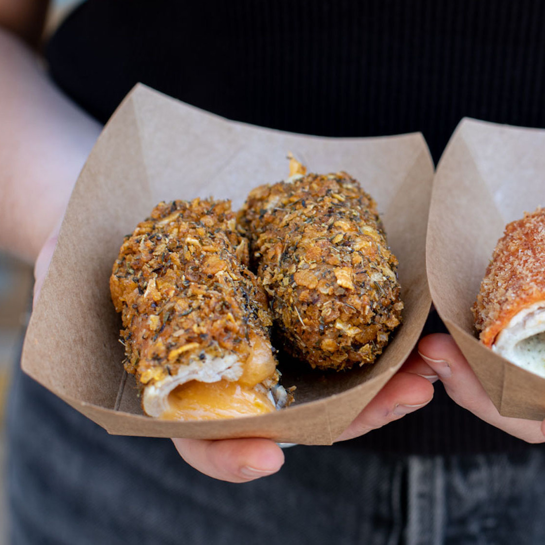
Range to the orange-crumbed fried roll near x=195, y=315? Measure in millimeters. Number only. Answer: 310
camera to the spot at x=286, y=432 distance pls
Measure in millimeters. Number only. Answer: 293
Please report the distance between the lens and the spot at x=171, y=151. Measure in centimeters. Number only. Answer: 41.6
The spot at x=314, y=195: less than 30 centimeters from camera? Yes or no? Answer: No.
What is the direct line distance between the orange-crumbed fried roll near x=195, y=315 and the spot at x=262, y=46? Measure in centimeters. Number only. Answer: 16.6
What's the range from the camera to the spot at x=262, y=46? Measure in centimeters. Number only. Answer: 42.2
